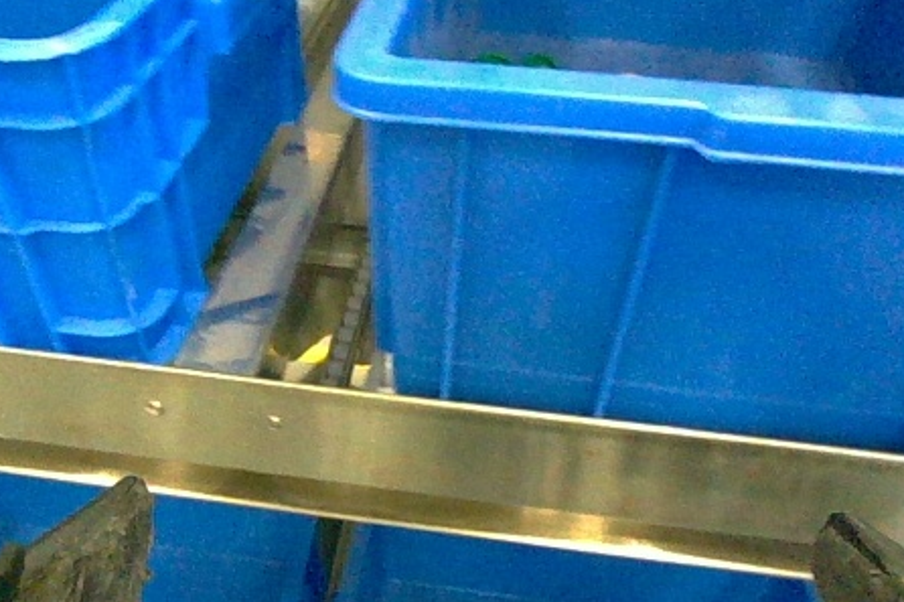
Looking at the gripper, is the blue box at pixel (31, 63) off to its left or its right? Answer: left
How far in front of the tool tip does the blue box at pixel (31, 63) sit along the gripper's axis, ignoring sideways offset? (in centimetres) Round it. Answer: 21
